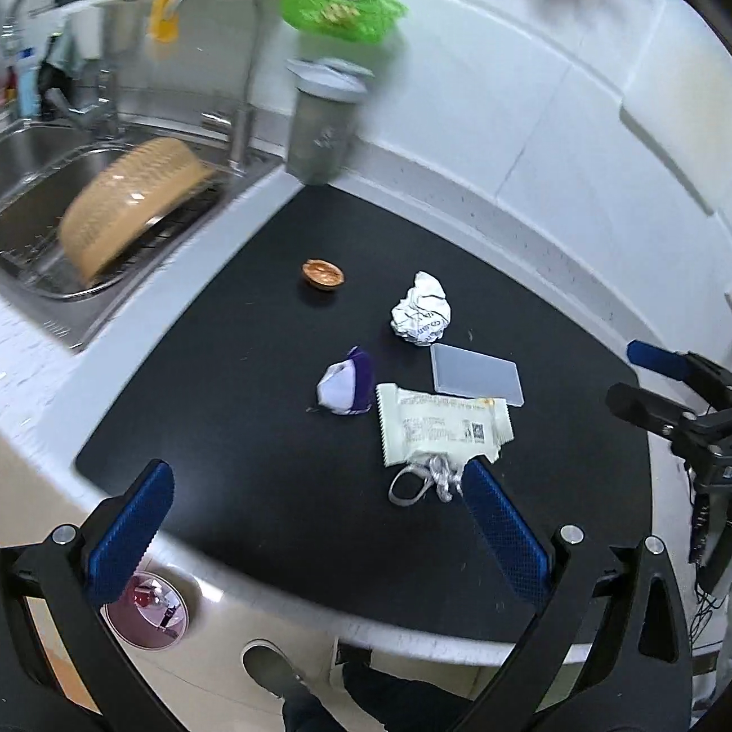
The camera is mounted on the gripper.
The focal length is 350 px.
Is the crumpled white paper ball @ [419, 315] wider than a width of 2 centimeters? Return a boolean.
true
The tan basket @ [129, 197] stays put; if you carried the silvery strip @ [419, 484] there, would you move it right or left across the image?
left
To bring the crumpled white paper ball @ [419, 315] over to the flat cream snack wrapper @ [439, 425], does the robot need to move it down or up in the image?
down
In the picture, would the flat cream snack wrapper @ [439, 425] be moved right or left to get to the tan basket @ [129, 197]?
left
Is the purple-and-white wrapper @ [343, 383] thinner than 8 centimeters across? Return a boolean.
true
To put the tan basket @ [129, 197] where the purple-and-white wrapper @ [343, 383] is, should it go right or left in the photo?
right
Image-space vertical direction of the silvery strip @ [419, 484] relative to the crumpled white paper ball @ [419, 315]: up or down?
down
